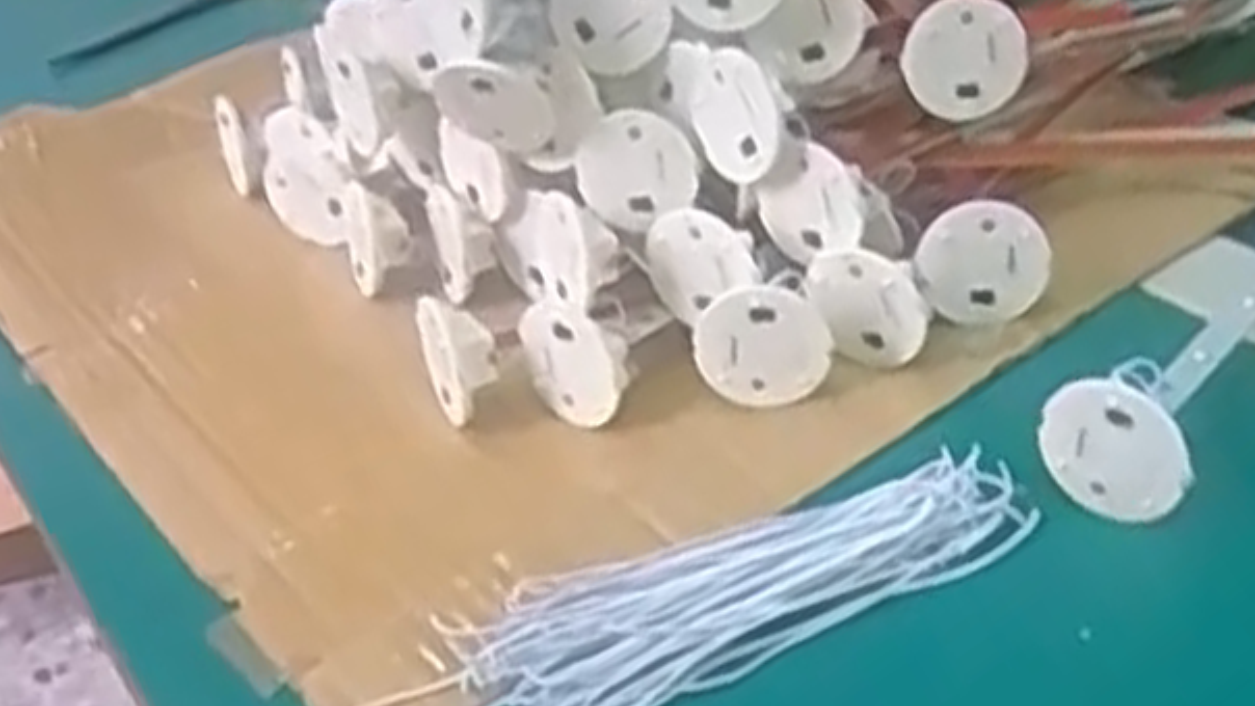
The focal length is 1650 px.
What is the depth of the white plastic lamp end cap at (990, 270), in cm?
48.0
